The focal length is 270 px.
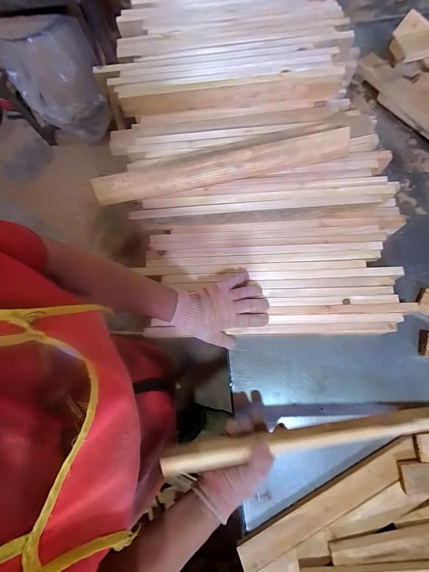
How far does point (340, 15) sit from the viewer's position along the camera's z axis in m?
0.74

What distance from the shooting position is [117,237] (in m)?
1.53

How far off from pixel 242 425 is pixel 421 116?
0.81m

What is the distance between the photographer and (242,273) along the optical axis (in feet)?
1.81

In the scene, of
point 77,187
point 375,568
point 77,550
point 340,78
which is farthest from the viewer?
point 77,187

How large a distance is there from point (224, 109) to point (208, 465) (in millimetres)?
739

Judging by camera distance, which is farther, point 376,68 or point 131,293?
point 376,68

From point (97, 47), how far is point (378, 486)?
1.84 metres

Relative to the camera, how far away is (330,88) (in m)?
0.65

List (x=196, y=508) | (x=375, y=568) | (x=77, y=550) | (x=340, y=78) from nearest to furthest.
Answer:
(x=77, y=550) → (x=196, y=508) → (x=375, y=568) → (x=340, y=78)

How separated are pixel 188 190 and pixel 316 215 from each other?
0.27m

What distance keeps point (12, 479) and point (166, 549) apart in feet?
0.85

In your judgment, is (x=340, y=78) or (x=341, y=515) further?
(x=340, y=78)

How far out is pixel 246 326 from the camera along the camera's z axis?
20.24 inches

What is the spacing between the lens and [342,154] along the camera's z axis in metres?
0.55

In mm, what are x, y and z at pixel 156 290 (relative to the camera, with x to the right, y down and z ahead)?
(-97, 10, 463)

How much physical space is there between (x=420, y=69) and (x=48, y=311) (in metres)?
0.93

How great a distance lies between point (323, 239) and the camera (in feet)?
1.86

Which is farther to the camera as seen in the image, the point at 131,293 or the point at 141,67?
the point at 141,67

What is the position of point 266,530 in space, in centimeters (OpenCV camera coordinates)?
(9.9, 46.3, 47.3)

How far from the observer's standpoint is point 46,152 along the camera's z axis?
1813 millimetres

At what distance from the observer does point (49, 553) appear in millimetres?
171

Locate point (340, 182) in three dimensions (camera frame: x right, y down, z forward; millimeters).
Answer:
(251, -201, 539)
